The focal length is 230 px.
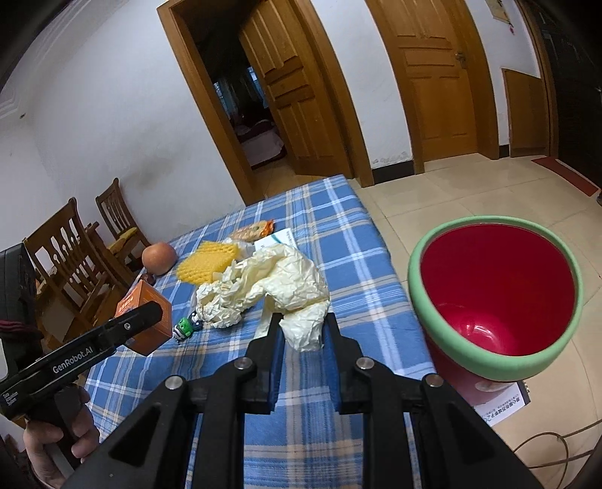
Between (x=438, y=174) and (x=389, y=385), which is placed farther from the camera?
(x=438, y=174)

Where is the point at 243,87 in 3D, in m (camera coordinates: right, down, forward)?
(-0.921, -2.778, 2.837)

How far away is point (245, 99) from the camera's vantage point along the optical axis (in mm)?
2994

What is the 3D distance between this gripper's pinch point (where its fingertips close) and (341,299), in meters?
0.11

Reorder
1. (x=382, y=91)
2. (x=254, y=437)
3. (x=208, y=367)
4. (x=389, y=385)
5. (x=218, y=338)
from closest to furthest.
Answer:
(x=389, y=385) < (x=254, y=437) < (x=208, y=367) < (x=218, y=338) < (x=382, y=91)

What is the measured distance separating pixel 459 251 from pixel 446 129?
1.90 metres

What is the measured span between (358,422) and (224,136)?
5.464 feet

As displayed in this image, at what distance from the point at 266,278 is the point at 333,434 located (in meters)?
0.13

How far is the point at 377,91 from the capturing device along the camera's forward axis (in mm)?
1174

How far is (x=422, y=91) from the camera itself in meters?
1.28

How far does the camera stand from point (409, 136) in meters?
1.37

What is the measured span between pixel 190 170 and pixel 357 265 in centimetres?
166.9

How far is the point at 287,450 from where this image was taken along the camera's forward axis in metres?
0.13

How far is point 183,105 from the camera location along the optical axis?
1171mm

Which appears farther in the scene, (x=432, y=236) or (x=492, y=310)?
(x=492, y=310)

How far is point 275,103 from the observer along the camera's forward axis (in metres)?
1.82

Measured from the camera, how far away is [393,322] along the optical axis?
18.9cm

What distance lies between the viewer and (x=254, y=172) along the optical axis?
3.15 metres

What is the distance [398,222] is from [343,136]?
83.4cm

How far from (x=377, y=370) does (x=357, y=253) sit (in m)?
0.21

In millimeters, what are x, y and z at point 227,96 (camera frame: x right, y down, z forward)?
(-1206, -2667, 2896)

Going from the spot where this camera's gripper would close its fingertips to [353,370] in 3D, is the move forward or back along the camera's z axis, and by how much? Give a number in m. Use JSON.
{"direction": "back", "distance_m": 0.054}

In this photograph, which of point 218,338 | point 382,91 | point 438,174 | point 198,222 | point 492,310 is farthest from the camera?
point 198,222

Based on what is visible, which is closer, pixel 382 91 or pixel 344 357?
pixel 344 357

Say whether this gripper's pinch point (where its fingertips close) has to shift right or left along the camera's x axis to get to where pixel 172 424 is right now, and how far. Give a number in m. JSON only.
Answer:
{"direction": "left", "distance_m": 0.038}

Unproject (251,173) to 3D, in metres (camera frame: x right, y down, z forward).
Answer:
(-0.399, -0.695, 1.717)

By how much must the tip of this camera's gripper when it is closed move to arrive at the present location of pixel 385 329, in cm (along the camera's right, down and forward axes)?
(7.2, 2.3, 5.7)
